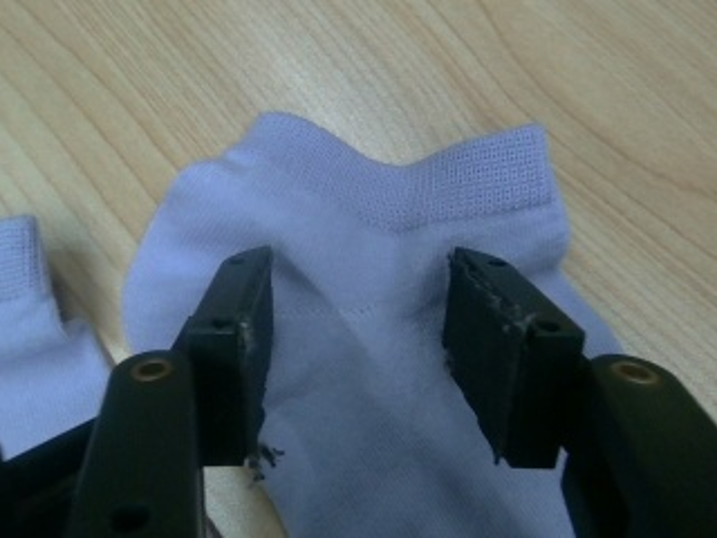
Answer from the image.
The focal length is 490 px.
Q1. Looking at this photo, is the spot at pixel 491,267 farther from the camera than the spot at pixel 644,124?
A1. Nope

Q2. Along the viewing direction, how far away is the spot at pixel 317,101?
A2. Roughly 12.5 centimetres.

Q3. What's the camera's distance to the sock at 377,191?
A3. It's 10.0 centimetres away.

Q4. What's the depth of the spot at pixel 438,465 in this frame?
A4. Its depth is about 9.1 centimetres.

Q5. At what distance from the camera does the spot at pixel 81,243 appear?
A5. Maybe 11.1 centimetres.

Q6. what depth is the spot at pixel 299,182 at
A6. Close to 10.0 centimetres.

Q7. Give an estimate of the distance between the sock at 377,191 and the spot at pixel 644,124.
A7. It's about 7.8 centimetres.

